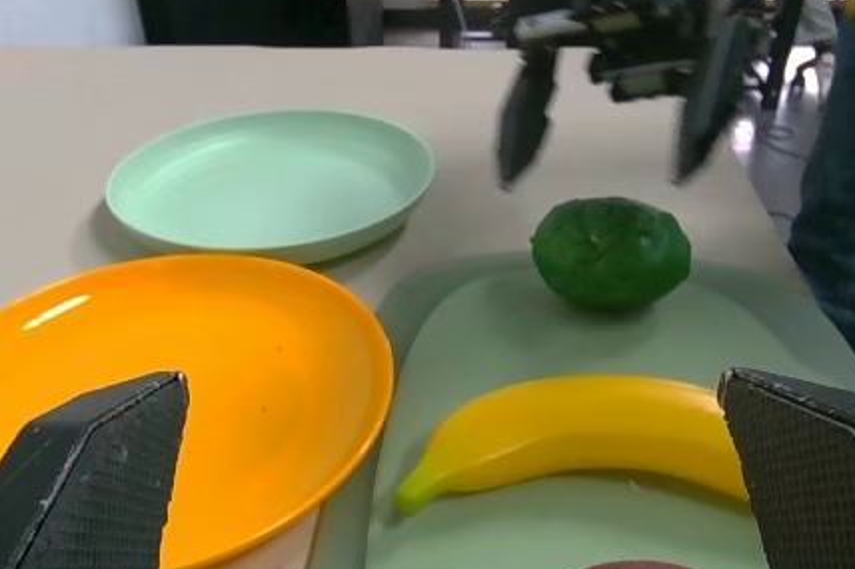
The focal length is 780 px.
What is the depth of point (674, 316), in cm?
35.3
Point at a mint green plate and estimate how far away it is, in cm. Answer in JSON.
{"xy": [306, 186], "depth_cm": 49.2}
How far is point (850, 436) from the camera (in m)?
0.07
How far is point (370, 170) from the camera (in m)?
0.50
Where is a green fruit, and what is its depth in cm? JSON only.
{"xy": [608, 254], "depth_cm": 34.5}
